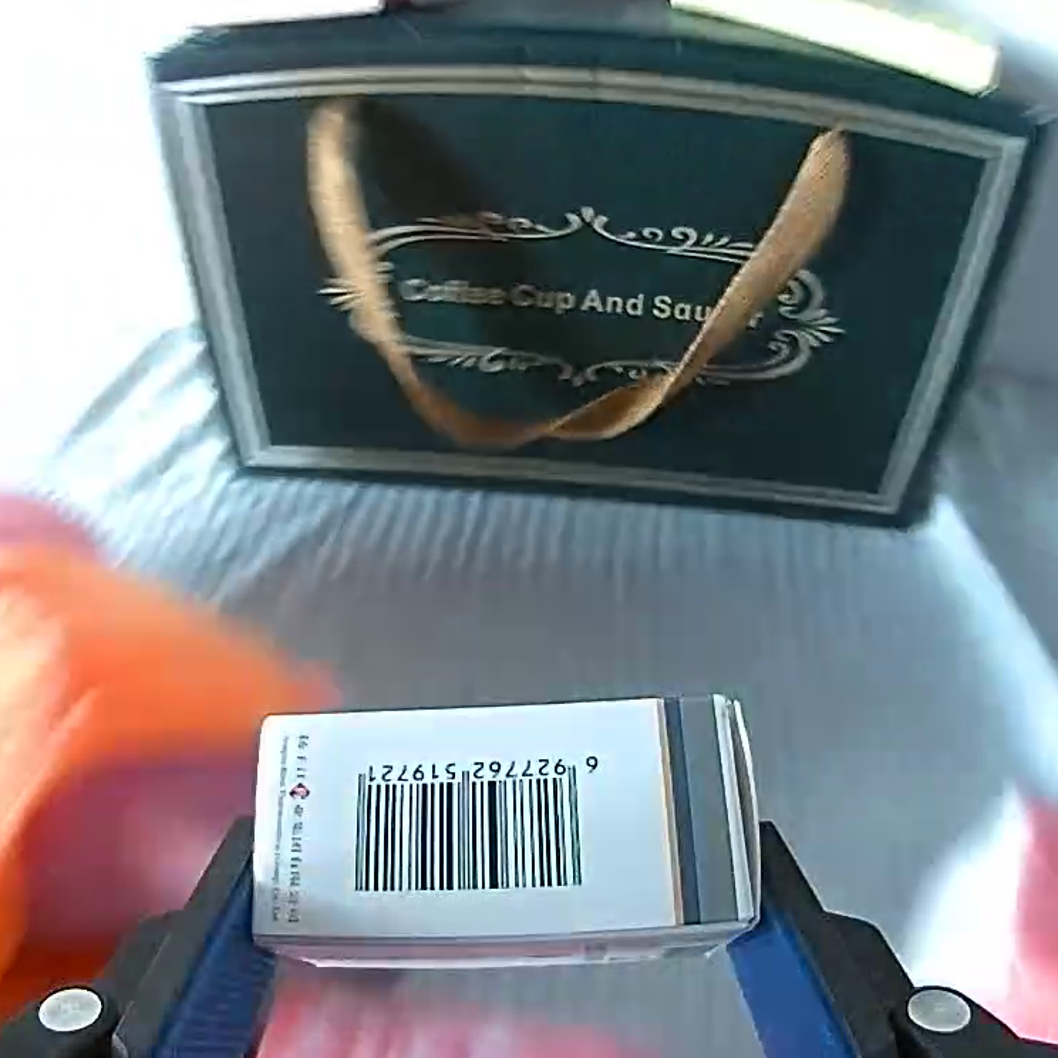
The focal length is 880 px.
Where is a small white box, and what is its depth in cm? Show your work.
Position in the image: (505, 839)
Opposite edges: (253, 847), (758, 823)
Size in pixels = sqrt((758 - 253)^2 + (847 - 823)^2) = 506 px
Actual size ≈ 6.0 cm
Distance = focal length * actual size / size in pixels = 880 * 6.0 / 506 = 10.4 cm
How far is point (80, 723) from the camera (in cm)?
16.7
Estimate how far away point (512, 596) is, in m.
0.32
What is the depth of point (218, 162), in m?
0.26
